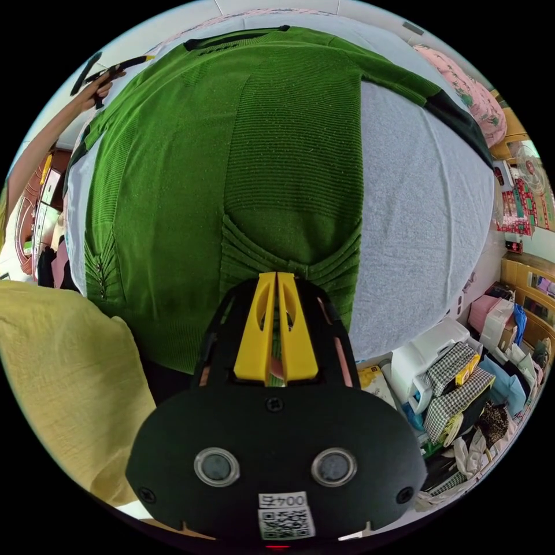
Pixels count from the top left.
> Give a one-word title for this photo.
Laundry
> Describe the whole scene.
A green knit garment with dark trim is spread out on a pale blue-grey cloth, with a black gripper with yellow fingers in front of it. A yellow cloth is at the lower left, and a person's arm reaches in at the upper left. Assorted fabrics and household items are piled on the right.
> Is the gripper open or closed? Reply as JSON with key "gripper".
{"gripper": "closed"}
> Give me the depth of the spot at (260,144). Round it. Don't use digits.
five inches
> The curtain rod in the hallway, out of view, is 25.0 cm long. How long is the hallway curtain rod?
The hallway curtain rod is 25.0 cm long.
